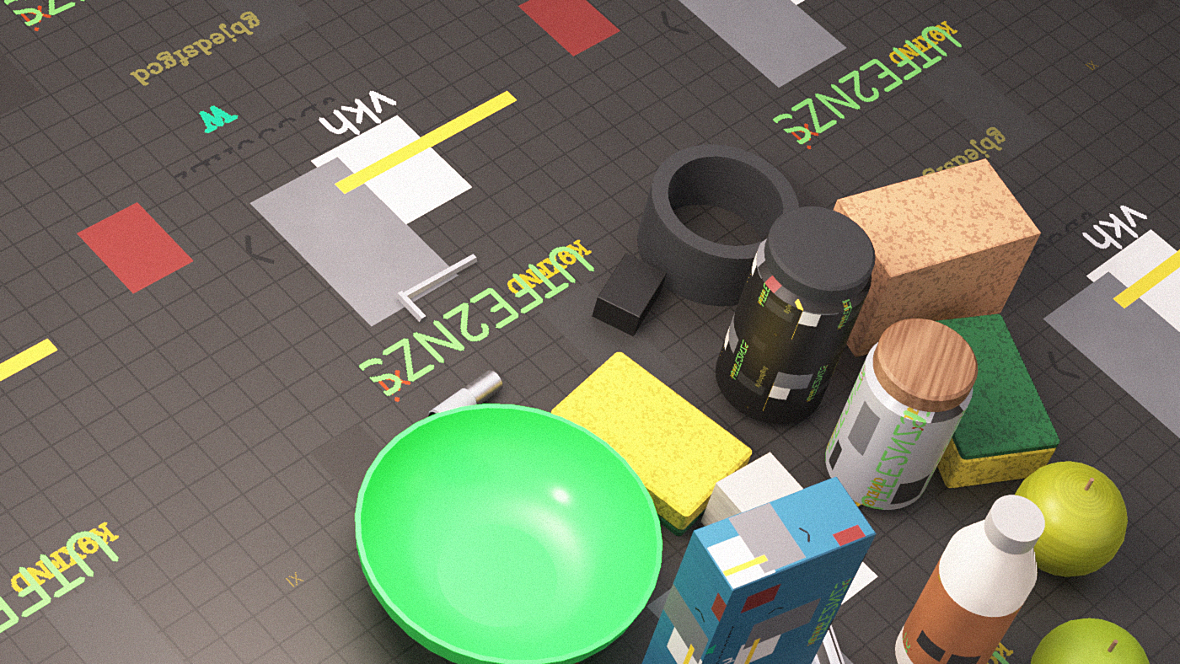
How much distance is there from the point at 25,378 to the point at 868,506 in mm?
510

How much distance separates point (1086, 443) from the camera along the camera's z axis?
151.5 centimetres

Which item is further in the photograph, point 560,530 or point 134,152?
point 134,152

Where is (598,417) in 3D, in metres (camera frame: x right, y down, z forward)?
(0.005, 0.051, 1.426)

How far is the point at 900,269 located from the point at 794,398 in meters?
0.105

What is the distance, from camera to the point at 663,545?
1407 millimetres

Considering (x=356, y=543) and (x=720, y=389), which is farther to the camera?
(x=720, y=389)

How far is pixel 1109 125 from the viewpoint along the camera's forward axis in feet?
5.586

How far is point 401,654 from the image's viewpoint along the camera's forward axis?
1329 millimetres

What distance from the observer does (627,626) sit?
130.6 centimetres

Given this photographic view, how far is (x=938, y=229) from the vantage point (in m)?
1.492

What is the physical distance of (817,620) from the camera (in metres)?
1.267

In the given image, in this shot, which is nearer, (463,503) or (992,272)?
(463,503)

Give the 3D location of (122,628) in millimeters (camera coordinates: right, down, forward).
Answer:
(-258, 163, 1307)

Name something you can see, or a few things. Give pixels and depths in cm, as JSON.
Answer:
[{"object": "battery", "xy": [472, 393], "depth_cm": 143.3}]

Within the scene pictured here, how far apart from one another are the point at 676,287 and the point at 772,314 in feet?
0.450

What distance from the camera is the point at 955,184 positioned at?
1.519 meters

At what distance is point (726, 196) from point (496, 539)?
320 millimetres
